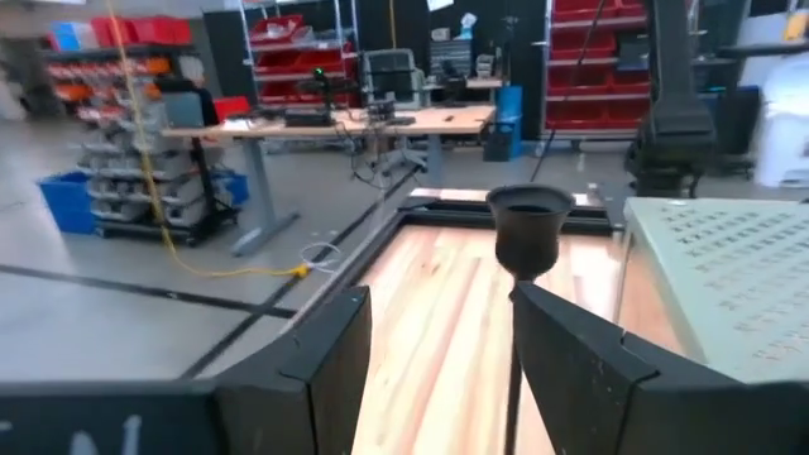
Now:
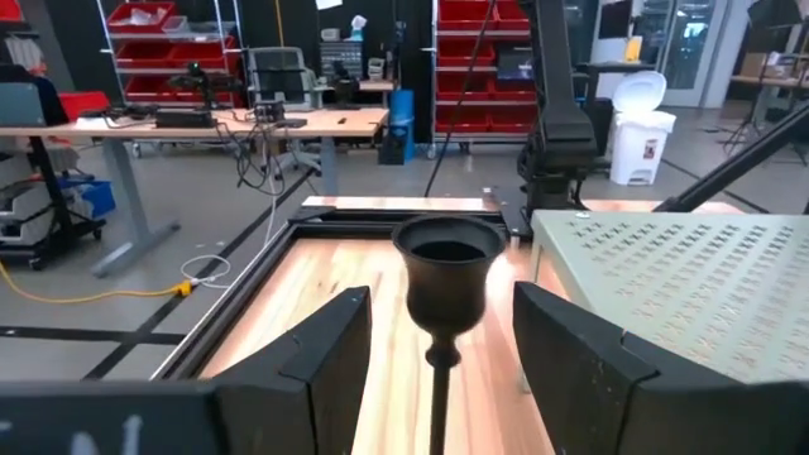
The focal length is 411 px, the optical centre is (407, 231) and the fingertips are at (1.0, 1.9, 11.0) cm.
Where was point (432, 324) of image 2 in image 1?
[513, 268]
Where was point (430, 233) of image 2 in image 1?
[514, 199]
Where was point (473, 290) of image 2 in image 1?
[545, 244]
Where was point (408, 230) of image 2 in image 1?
[495, 197]
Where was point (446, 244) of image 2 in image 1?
[526, 206]
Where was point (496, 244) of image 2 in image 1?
[566, 206]
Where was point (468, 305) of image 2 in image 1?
[541, 256]
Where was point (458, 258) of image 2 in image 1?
[530, 211]
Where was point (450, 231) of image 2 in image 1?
[530, 198]
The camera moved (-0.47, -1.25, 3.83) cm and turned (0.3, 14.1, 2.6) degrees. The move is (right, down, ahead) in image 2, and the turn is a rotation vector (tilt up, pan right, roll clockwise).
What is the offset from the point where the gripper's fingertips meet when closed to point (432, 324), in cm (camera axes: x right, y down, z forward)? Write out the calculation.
In image 1: (513, 268)
Lens distortion: small
With the camera's turn undone = (513, 268) rotated by (-0.3, -14.1, -2.6) degrees = (411, 267)
Parallax in y = 267 - 324 = -57 px
Pixels from centre = 267 - 231 = 36 px
Depth = (focal length * move down - pixels from centre * move ahead) / parallax = (411 * (-1.25) - 36 * 3.83) / (-57) = (-513.75 - 137.88) / (-57) = -651.63 / (-57) = 11.4 cm
Right of the camera = (x - centre x) * depth / focal length = (432 - 407) * 11.4 / 411 = 0.7 cm
Down from the camera = (y - centre y) * depth / focal length = (324 - 231) * 11.4 / 411 = 2.6 cm
From the fingertips = (right, down, depth) - fingertips = (0.7, 2.6, 11.4) - (1.0, 1.9, 11.0) = (-0.3, 0.7, 0.4) cm
Would the fingertips close on that exact spot? yes
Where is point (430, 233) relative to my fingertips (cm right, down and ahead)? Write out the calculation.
In image 1: (514, 199)
Lens distortion: small
With the camera's turn undone = (514, 199) rotated by (-0.3, -14.1, -2.6) degrees = (409, 200)
Parallax in y = 200 - 233 = -33 px
Pixels from centre = 200 - 231 = -31 px
Depth = (focal length * move down - pixels from centre * move ahead) / parallax = (411 * (-1.25) - (-31) * 3.83) / (-33) = (-513.75 - (-118.73)) / (-33) = -395.02 / (-33) = 12.0 cm
Right of the camera = (x - centre x) * depth / focal length = (430 - 407) * 12.0 / 411 = 0.7 cm
Down from the camera = (y - centre y) * depth / focal length = (233 - 231) * 12.0 / 411 = 0.1 cm
From the fingertips = (right, down, depth) - fingertips = (0.7, 0.1, 12.0) - (1.0, 1.9, 11.0) = (-0.3, -1.8, 1.0) cm
Would the fingertips close on that exact spot? no
